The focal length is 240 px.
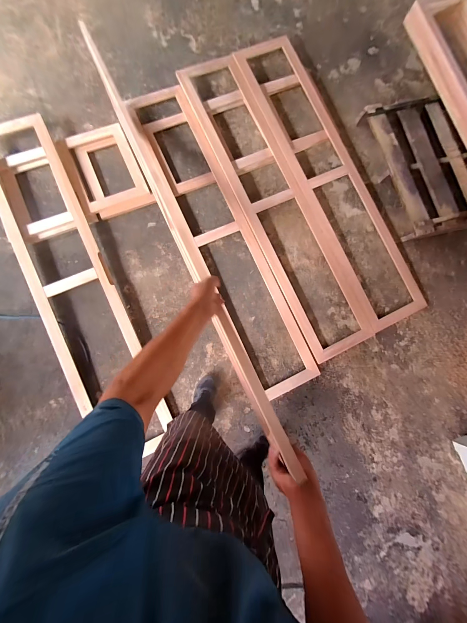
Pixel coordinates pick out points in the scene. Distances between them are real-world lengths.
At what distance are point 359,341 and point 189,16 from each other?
2.33 m

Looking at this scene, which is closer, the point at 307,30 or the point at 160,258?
the point at 160,258

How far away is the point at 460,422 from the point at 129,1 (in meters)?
3.30

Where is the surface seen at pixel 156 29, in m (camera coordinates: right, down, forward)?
(-0.487, -1.787, 1.553)

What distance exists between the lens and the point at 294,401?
135.1cm

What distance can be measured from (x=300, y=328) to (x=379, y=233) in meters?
0.77

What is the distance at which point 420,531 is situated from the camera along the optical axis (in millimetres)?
1346

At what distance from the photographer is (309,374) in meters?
1.38

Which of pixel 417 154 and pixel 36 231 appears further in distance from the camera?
pixel 417 154

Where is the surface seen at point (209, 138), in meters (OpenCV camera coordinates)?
(-0.144, -1.030, 1.462)

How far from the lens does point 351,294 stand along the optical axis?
144.0 cm

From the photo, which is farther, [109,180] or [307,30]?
[307,30]

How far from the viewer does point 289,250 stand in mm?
1451

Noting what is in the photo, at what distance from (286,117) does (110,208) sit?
1.20 m

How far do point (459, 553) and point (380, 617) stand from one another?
56.0cm

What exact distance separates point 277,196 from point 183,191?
564 mm

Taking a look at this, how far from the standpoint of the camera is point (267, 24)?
1624 millimetres

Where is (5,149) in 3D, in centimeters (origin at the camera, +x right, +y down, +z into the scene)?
(-129.8, -92.1, 139.7)

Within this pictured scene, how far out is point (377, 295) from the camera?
58.32 inches

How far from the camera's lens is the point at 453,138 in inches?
58.77

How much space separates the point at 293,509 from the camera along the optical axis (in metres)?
0.46
